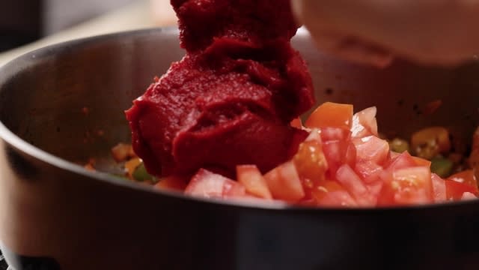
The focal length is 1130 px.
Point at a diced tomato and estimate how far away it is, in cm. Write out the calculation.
Location: (214, 186)
Opposite edges: (189, 183), (245, 190)
Apparent span = √((245 - 189)² + (190 - 183)²) = 56 px
Physical span ≈ 2.2 cm
Distance = focal length · physical span / apparent span = 1130 · 2.2 / 56 = 44.4 cm
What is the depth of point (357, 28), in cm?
33.9
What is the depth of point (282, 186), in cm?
44.4
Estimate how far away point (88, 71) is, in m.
0.570
